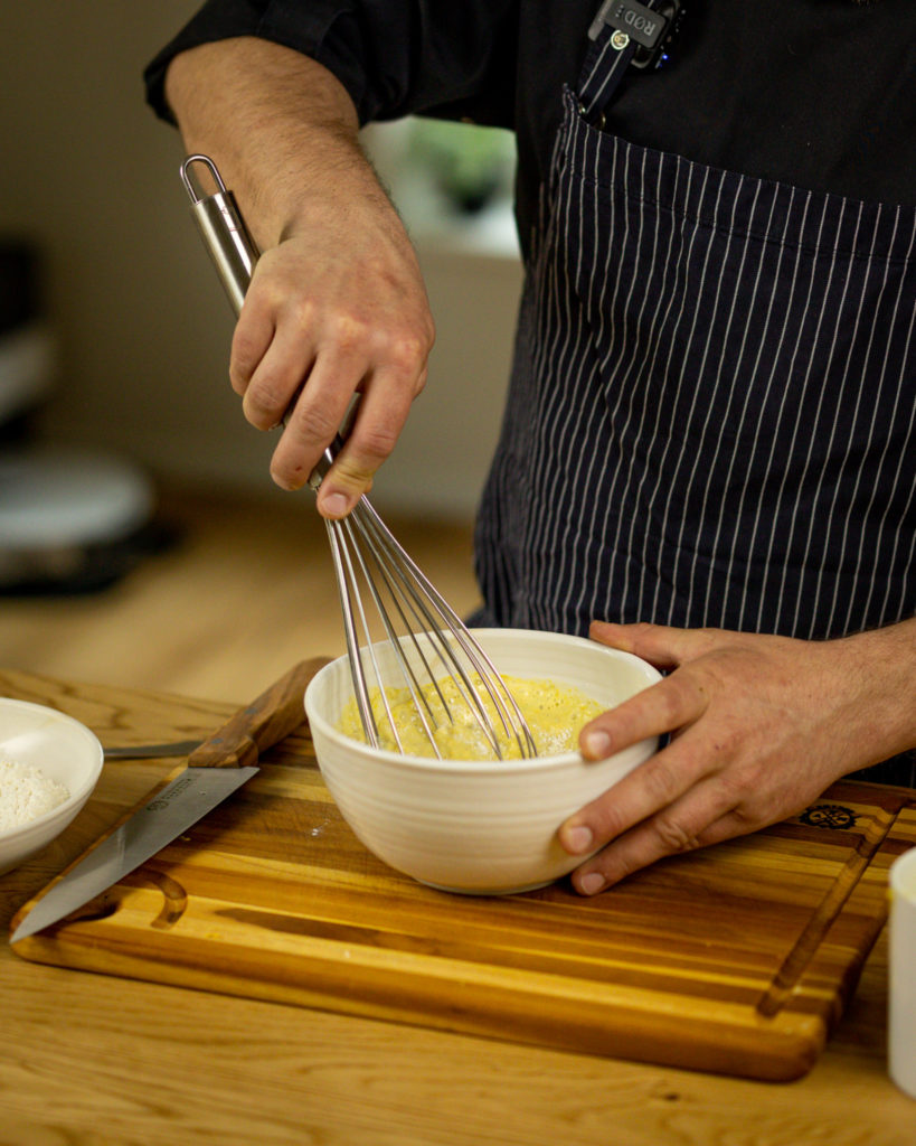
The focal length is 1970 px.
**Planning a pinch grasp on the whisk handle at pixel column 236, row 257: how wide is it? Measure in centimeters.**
roughly 1.9 cm

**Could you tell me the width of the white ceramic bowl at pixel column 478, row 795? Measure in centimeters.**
I'd estimate 13.3 cm.

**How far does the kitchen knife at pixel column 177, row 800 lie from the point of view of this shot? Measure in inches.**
Somewhere near 33.3 in.

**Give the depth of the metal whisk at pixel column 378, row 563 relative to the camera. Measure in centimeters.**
That's 81.5 cm.

